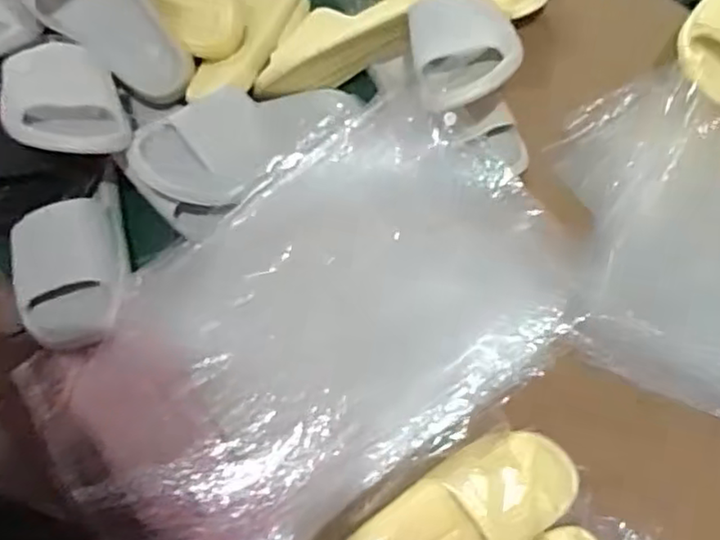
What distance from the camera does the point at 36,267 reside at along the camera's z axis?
0.703 metres

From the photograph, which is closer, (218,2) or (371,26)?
(371,26)

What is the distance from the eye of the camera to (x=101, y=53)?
2.572ft

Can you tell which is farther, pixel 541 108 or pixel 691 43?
pixel 541 108

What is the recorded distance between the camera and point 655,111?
71.9cm

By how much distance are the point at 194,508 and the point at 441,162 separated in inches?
15.44

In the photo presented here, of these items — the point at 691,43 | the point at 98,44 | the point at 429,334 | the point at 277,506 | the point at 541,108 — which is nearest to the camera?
the point at 277,506

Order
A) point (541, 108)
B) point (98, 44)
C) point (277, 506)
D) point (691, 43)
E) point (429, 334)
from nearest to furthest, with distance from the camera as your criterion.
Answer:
point (277, 506)
point (429, 334)
point (691, 43)
point (98, 44)
point (541, 108)

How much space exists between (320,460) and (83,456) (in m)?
0.216

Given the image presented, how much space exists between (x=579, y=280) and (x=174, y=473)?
0.411 meters

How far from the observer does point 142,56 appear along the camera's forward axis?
0.785 metres

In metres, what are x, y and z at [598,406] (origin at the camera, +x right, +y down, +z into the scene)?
(0.229, 0.131, 0.570)

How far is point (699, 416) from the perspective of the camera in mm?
556

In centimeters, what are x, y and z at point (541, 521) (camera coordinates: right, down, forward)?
(16.3, 22.8, 53.6)

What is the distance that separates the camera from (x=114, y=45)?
78.5cm

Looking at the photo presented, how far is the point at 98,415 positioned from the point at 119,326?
8.8cm

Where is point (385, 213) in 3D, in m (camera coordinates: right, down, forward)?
(0.030, -0.053, 0.644)

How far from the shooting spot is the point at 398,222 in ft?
2.088

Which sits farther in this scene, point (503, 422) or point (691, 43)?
point (691, 43)

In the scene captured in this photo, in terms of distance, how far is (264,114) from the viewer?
0.743 m

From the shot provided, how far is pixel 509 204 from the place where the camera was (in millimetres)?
624

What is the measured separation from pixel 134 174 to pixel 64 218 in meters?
0.078

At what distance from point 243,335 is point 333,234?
0.130 m
